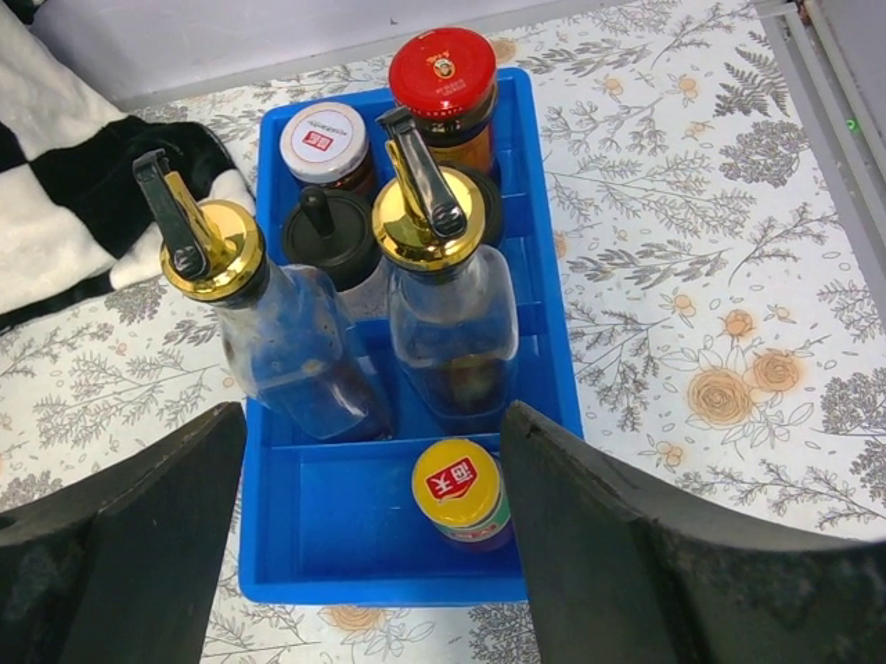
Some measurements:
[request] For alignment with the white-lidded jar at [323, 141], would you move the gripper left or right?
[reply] Easy: left.
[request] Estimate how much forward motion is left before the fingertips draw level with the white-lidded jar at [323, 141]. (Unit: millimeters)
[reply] Roughly 286 millimeters ahead of the tips.
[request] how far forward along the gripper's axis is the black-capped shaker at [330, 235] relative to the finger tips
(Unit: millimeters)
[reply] About 201 millimeters.
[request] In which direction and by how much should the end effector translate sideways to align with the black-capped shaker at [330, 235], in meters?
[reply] Approximately 0.025 meters to the left.
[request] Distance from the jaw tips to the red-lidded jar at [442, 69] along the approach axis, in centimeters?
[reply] Approximately 27.6 centimeters.
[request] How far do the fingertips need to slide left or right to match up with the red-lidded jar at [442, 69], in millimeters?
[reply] For the red-lidded jar at [442, 69]: 43 millimeters to the right.
